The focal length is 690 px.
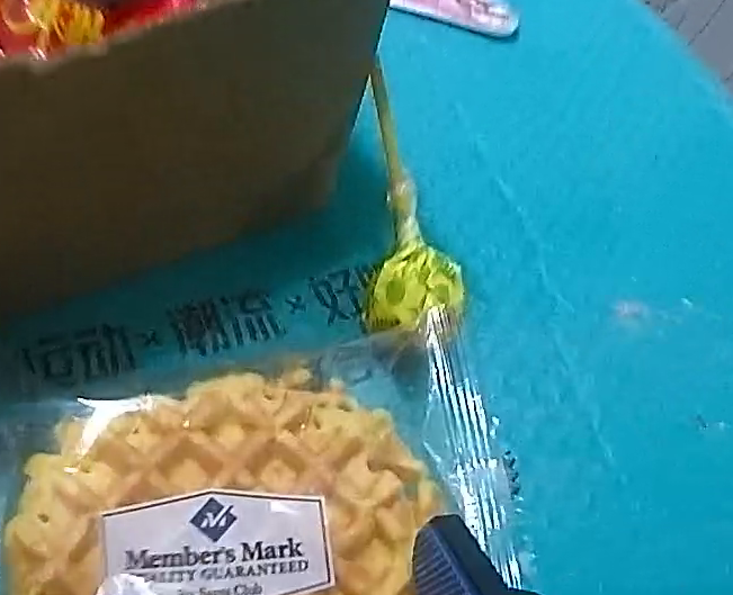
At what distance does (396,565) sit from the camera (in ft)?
0.406

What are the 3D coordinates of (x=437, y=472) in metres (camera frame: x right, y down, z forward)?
(0.018, 0.042, 0.166)

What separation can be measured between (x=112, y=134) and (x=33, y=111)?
0.79 inches

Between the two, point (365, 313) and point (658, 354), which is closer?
point (365, 313)

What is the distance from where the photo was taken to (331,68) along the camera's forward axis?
156 mm

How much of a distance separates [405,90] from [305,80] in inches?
4.29

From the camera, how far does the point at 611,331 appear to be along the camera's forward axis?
0.210m

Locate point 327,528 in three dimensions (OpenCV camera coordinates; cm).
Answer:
(-0.6, 4.2, 12.2)

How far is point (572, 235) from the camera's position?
0.229 m

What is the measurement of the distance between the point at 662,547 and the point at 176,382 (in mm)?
139

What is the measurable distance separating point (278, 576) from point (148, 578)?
2.3cm

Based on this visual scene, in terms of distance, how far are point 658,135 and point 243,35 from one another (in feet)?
0.705

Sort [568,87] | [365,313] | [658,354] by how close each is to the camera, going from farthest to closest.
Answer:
1. [568,87]
2. [658,354]
3. [365,313]

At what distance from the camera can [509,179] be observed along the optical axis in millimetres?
238

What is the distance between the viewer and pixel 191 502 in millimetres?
119

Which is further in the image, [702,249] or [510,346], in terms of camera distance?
[702,249]

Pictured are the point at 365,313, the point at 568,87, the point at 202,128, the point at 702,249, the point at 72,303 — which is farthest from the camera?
the point at 568,87

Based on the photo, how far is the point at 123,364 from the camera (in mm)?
161

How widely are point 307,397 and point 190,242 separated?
61 millimetres

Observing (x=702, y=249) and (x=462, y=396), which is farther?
(x=702, y=249)

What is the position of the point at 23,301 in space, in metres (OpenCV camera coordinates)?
(-0.083, 0.001, 0.153)

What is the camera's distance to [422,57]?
26.8cm

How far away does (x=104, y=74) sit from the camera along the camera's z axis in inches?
4.32
